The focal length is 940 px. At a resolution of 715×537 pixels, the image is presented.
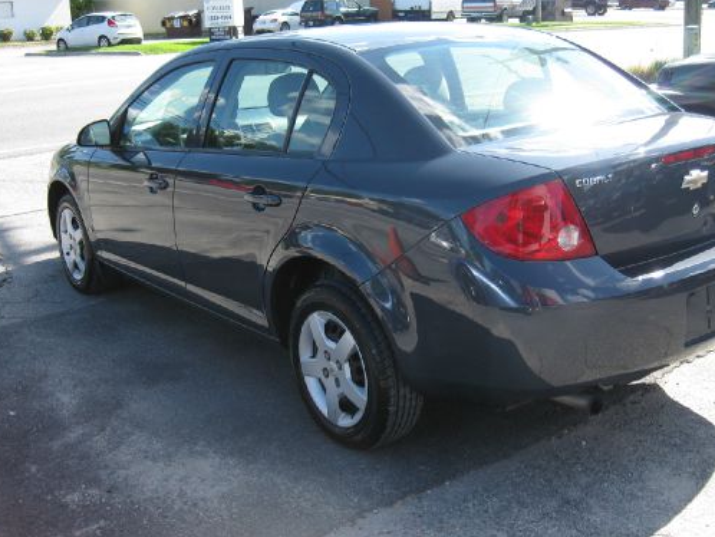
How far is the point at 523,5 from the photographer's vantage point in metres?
52.4

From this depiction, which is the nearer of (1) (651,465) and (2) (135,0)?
(1) (651,465)

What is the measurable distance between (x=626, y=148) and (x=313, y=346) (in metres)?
1.50

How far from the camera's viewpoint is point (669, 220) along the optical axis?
3477 millimetres

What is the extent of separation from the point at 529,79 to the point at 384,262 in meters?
1.23

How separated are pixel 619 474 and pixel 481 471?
520mm

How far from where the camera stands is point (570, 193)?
127 inches

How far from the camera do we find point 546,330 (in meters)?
3.16

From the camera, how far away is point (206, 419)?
4.26 metres

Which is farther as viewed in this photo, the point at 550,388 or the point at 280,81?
the point at 280,81

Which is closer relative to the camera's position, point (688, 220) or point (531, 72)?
point (688, 220)

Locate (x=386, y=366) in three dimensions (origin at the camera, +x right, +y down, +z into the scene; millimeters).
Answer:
(111, 371, 3550)

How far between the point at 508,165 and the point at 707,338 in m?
1.03

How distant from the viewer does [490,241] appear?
3186 millimetres

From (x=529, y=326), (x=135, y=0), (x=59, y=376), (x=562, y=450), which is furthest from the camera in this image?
(x=135, y=0)

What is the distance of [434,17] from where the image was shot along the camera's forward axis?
47628mm

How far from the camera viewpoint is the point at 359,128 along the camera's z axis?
371cm

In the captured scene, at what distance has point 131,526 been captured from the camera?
3409 millimetres

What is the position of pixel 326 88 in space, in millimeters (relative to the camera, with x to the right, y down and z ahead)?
(-130, -759, 3933)

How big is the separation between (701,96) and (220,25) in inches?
1294

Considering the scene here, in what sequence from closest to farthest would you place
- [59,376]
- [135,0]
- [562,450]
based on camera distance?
[562,450] → [59,376] → [135,0]

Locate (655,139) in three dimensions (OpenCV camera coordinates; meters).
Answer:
(1.15, -0.50, 3.60)

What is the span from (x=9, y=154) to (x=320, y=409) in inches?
356
